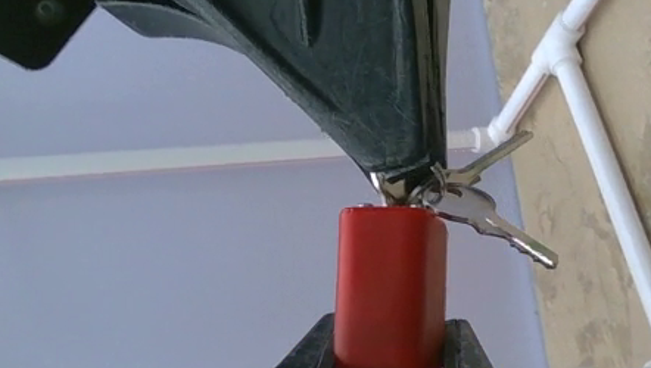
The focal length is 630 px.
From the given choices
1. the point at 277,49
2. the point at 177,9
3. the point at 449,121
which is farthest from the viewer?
the point at 449,121

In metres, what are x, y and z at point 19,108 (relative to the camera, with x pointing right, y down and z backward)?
(-0.332, -0.082, -0.769)

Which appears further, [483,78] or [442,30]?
[483,78]

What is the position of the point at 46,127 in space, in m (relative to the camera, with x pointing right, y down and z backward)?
(-0.305, -0.061, -0.767)

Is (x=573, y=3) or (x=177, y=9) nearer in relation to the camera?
(x=177, y=9)

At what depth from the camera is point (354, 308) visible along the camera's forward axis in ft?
0.365

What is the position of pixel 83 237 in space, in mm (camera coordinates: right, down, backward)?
(-260, 60, -740)

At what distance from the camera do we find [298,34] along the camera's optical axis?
5.44 inches

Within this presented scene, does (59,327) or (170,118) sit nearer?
(59,327)

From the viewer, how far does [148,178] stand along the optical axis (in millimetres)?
760

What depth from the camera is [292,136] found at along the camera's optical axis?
79.7cm

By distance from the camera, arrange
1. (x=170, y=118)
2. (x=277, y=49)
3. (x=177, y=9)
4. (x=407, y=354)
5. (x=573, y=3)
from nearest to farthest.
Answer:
(x=407, y=354), (x=277, y=49), (x=177, y=9), (x=573, y=3), (x=170, y=118)

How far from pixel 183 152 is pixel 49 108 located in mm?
157

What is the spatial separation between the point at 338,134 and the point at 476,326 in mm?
712

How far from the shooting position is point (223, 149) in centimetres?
75.9

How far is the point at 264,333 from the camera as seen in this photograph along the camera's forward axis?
0.739 metres

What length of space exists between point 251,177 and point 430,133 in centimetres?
66.6

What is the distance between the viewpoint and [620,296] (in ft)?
1.985

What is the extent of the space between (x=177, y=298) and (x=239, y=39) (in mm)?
628

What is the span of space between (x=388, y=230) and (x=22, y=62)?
0.538 ft

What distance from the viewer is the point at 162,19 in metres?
0.191

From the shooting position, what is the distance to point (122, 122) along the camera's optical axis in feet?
2.552

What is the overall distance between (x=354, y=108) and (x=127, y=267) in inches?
25.84
